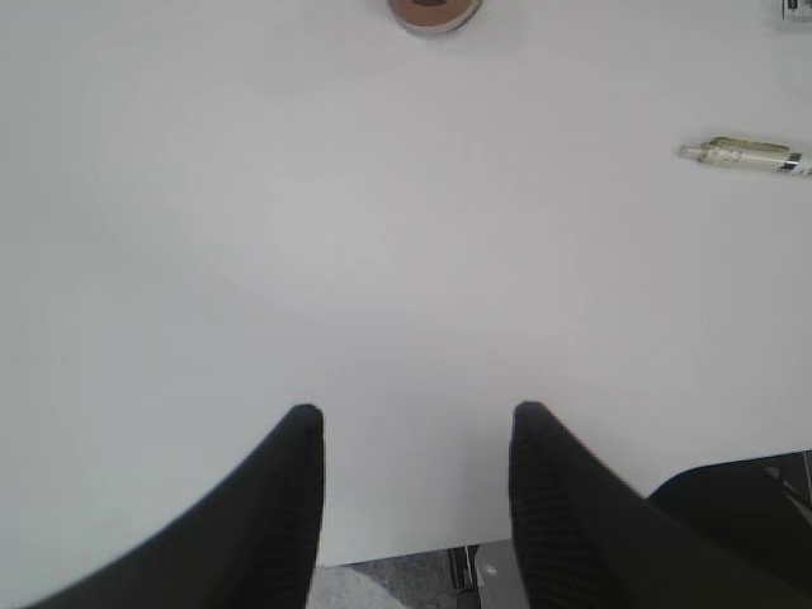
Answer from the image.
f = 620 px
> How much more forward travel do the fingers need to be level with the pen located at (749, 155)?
24.5 cm
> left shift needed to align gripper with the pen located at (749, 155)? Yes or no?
no
